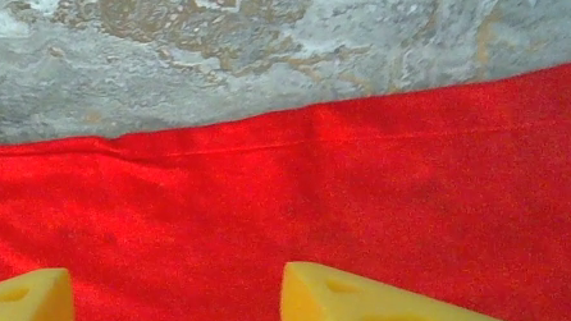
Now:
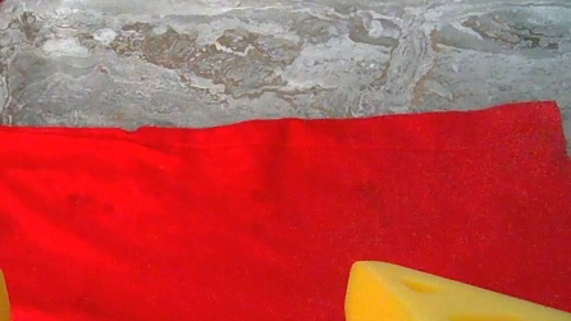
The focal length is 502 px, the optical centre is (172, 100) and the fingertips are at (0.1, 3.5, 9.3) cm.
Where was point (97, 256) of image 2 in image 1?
[110, 300]
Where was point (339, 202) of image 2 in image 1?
[394, 210]
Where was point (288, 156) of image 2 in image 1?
[321, 155]
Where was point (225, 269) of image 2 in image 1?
[267, 304]
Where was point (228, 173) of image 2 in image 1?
[248, 184]
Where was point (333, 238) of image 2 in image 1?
[392, 256]
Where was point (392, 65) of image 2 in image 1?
[441, 5]
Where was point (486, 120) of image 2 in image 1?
out of view
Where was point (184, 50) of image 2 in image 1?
[155, 12]
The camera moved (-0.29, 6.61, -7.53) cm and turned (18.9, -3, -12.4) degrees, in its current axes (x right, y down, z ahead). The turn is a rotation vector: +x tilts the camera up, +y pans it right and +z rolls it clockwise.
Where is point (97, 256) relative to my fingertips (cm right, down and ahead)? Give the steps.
In image 1: (110, 300)
Lens distortion: small
With the camera's turn undone = (110, 300) rotated by (-18.9, 3, 12.4) degrees = (56, 505)
Disparity in y = 505 - 256 = 249 px
Pixels from centre = 505 - 100 = 405 px
Depth = (focal length * move down - pixels from centre * move ahead) / disparity = (502 * 6.61 - 405 * (-7.53)) / 249 = (3318.22 - (-3049.65)) / 249 = 6367.87 / 249 = 25.6 cm
Right of the camera = (x - centre x) * depth / focal length = (97 - 172) * 25.6 / 502 = -3.8 cm
Down from the camera = (y - centre y) * depth / focal length = (256 - 100) * 25.6 / 502 = 8.0 cm
From the fingertips = (right, down, depth) - fingertips = (-3.8, 8.0, 25.6) - (0.1, 3.5, 9.3) = (-3.9, 4.5, 16.3) cm
Is that point where the fingertips would close? no
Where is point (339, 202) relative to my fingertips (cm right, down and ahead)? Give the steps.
In image 1: (394, 210)
Lens distortion: small
With the camera's turn undone = (394, 210) rotated by (-18.9, 3, 12.4) degrees = (411, 471)
Disparity in y = 471 - 202 = 269 px
Pixels from centre = 471 - 100 = 371 px
Depth = (focal length * move down - pixels from centre * move ahead) / disparity = (502 * 6.61 - 371 * (-7.53)) / 269 = (3318.22 - (-2793.63)) / 269 = 6111.85 / 269 = 22.7 cm
Right of the camera = (x - centre x) * depth / focal length = (339 - 172) * 22.7 / 502 = 7.6 cm
Down from the camera = (y - centre y) * depth / focal length = (202 - 100) * 22.7 / 502 = 4.6 cm
From the fingertips = (right, down, depth) - fingertips = (7.6, 4.6, 22.7) - (0.1, 3.5, 9.3) = (7.5, 1.1, 13.4) cm
Is that point where the fingertips would close? no
